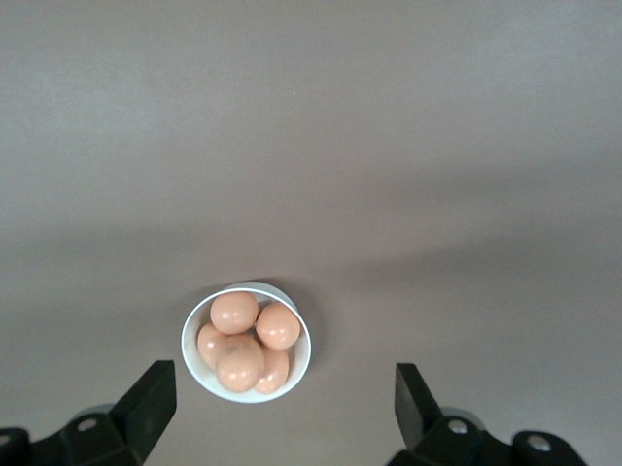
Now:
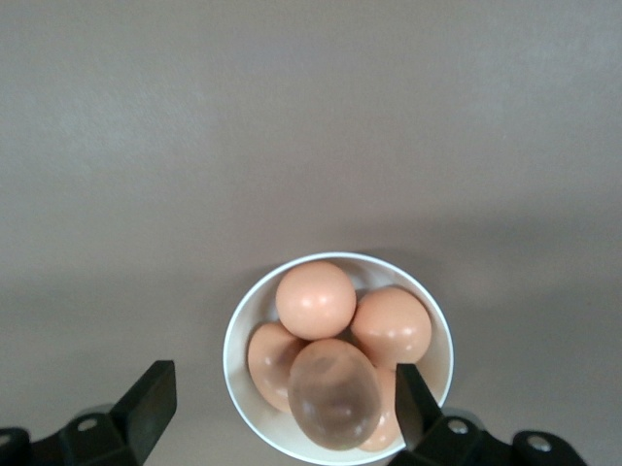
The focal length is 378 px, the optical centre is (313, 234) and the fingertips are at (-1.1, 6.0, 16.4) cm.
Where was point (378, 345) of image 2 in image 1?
[266, 338]
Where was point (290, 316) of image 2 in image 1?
[217, 322]
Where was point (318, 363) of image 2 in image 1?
[229, 349]
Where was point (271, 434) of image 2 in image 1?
[211, 384]
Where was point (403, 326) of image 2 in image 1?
[280, 328]
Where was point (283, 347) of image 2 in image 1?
[217, 336]
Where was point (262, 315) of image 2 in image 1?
[206, 318]
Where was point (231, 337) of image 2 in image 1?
[186, 331]
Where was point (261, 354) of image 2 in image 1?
[205, 341]
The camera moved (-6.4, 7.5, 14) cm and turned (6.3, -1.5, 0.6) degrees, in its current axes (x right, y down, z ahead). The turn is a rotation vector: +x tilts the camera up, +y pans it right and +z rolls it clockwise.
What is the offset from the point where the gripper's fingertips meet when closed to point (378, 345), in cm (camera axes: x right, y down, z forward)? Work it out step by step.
In image 1: (266, 338)
Lens distortion: small
With the camera's turn undone = (266, 338) rotated by (-6.3, 1.5, -0.6) degrees = (276, 384)
Disparity in x = 276 − 378 = -102 px
Pixels from centre = 276 − 313 = -37 px
Depth = (focal length × move right − pixels from centre × move ahead) ÷ disparity = (378 × (-6.4) − (-37) × 14) ÷ (-102) = (-2419.2 − (-518)) ÷ (-102) = -1901.2 ÷ (-102) = 18.6 cm
Right of the camera = (x − centre x) × depth ÷ focal length = (378 − 313) × 18.6 ÷ 378 = 3.2 cm
Down from the camera = (y − centre y) × depth ÷ focal length = (345 − 234) × 18.6 ÷ 378 = 5.5 cm
Offset = (right, down, depth) − fingertips = (3.2, 5.5, 18.6) − (-1.1, 6.0, 16.4) = (4.3, -0.5, 2.2) cm
Would the fingertips close on that exact spot? no
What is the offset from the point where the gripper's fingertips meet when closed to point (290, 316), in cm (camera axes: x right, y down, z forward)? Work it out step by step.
In image 1: (217, 322)
Lens distortion: small
With the camera's turn undone = (217, 322) rotated by (-6.3, 1.5, -0.6) degrees = (226, 367)
Disparity in x = 226 − 290 = -64 px
Pixels from centre = 226 − 313 = -87 px
Depth = (focal length × move right − pixels from centre × move ahead) ÷ disparity = (378 × (-6.4) − (-87) × 14) ÷ (-64) = (-2419.2 − (-1218)) ÷ (-64) = -1201.2 ÷ (-64) = 18.8 cm
Right of the camera = (x − centre x) × depth ÷ focal length = (290 − 313) × 18.8 ÷ 378 = -1.1 cm
Down from the camera = (y − centre y) × depth ÷ focal length = (316 − 234) × 18.8 ÷ 378 = 4.1 cm
Offset = (right, down, depth) − fingertips = (-1.1, 4.1, 18.8) − (-1.1, 6.0, 16.4) = (0.0, -1.9, 2.4) cm
Would the fingertips close on that exact spot? no
